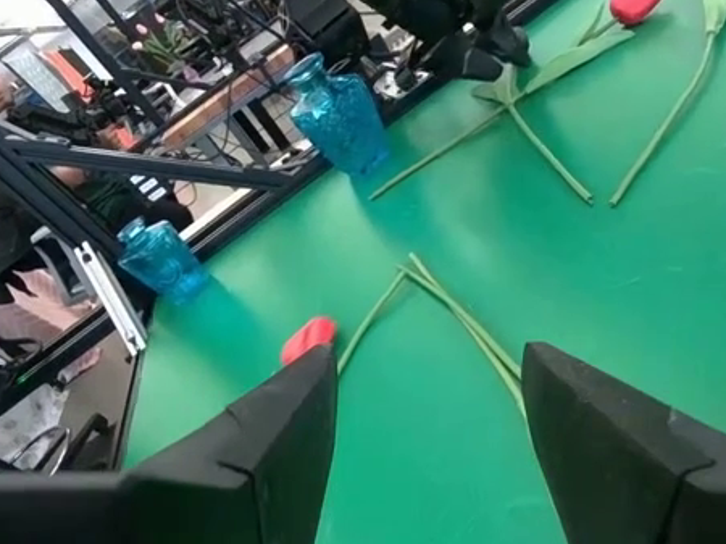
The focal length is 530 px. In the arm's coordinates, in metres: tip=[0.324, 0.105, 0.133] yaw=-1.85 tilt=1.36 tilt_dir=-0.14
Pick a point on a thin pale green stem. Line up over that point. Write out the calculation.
Thin pale green stem: at (397, 281)
Where the gripper would land: below the picture
Gap right in the picture ~ -0.085 m
Gap up in the picture ~ 0.238 m
Picture right, in the arm's axes = (cos(yaw), sin(yaw)) = (cos(-1.85), sin(-1.85)) = (-0.276, -0.961)
Picture up, in the arm's axes = (-sin(yaw), cos(yaw)) = (0.961, -0.276)
Move = gap right * picture right + gap up * picture up = -0.085 * (-0.276, -0.961) + 0.238 * (0.961, -0.276) = (0.252, 0.016) m
New position = tip + move = (0.324, 0.105) + (0.252, 0.016) = (0.576, 0.121) m
Length of the move = sqrt(0.252**2 + 0.016**2) = 0.253 m
Lined up already (within 0.02 m)? 0.253 >= 0.02, so no
